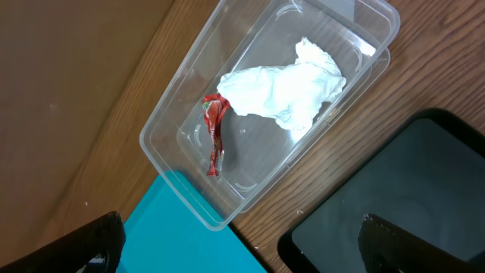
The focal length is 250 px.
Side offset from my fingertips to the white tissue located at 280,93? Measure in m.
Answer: 0.054 m to the right.
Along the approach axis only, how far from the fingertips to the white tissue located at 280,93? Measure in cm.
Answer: Around 26.2 cm.
